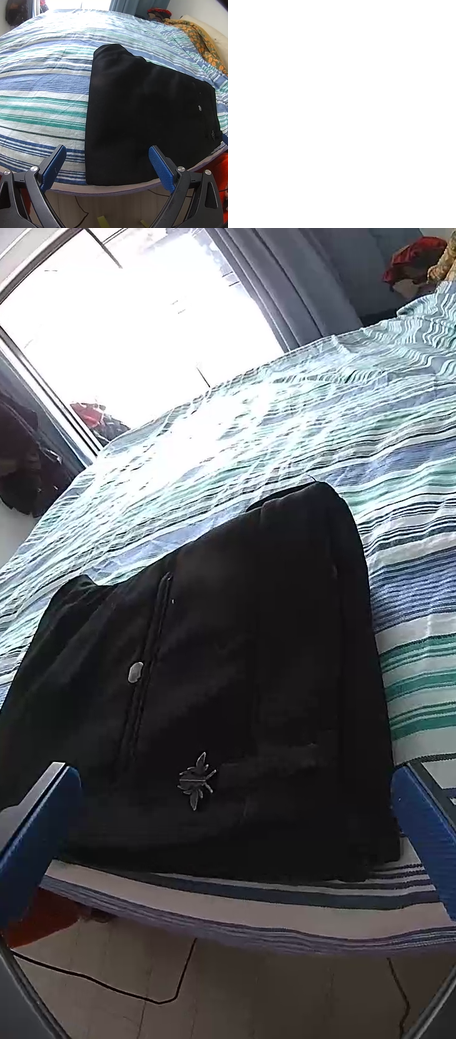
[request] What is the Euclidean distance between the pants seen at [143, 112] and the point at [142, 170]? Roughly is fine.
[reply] 82 mm.
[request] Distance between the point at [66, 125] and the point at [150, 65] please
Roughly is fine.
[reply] 197 mm.
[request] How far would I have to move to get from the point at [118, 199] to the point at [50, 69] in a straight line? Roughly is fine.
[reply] 631 mm.
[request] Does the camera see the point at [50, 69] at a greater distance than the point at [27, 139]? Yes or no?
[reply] Yes.
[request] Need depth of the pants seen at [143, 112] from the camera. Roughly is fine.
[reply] 157 mm.
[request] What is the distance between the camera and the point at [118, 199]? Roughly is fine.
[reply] 447 mm.
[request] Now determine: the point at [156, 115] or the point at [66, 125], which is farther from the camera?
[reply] The point at [156, 115].
